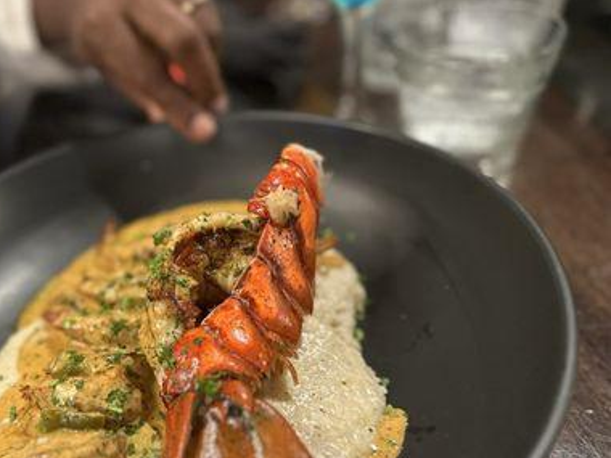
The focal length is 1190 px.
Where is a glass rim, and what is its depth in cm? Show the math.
Pixel: (489, 7)
Endpoints: (383, 34), (566, 24)
Span in the image = sqrt((566 - 383)^2 + (34 - 24)^2) = 183 px
Real span: about 8.7 cm
Depth = focal length * real span / span in the image = 1190 * 8.7 / 183 = 56.6 cm
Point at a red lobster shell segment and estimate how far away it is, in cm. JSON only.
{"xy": [238, 363], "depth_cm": 40.7}
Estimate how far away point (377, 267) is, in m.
0.49
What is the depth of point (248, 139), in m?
0.55
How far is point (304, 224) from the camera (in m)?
0.44
